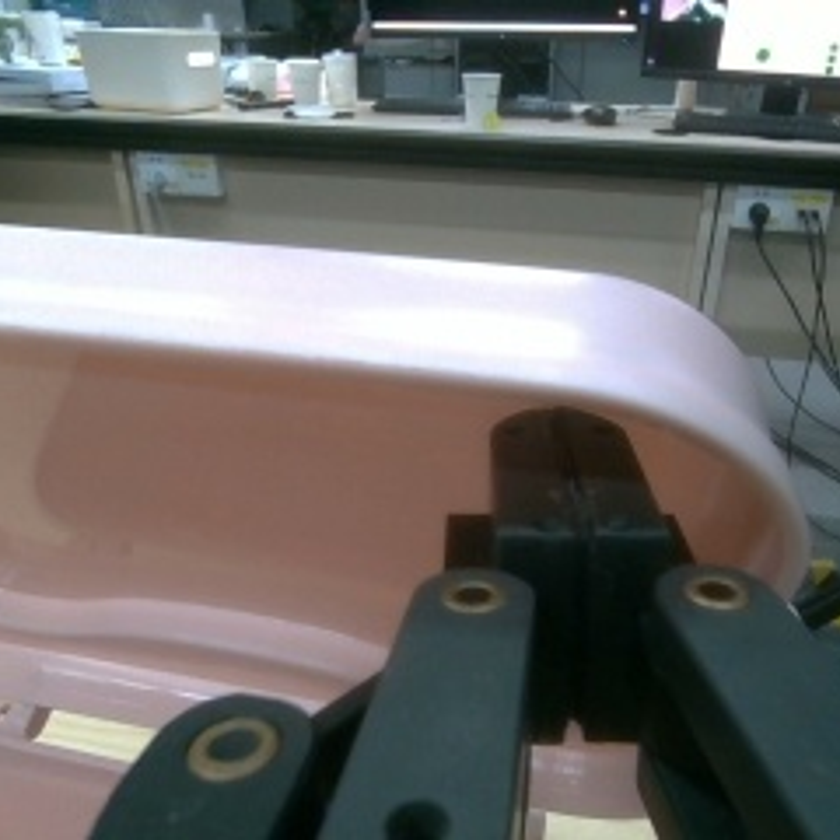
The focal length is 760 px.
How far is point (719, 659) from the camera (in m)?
0.062
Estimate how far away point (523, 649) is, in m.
0.063
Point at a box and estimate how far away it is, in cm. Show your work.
Location: (152, 64)
Endpoints: (85, 70), (218, 70)
Span in the image = 218 - 85 = 133 px
True span ≈ 25.3 cm
Depth = focal length × true span / span in the image = 760 × 25.3 / 133 = 144.6 cm
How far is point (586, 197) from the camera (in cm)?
147.0
